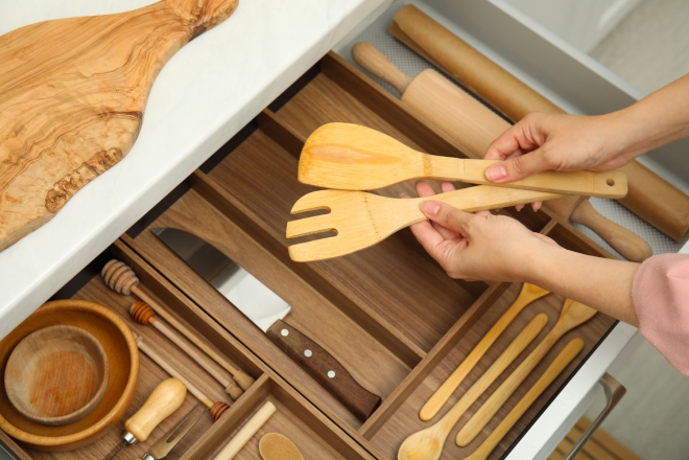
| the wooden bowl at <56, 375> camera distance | 966 mm |
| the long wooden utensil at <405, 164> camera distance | 986 mm |
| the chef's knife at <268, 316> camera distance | 1048 mm |
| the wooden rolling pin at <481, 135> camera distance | 1112 mm |
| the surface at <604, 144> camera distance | 981 mm |
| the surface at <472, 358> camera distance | 1039 mm |
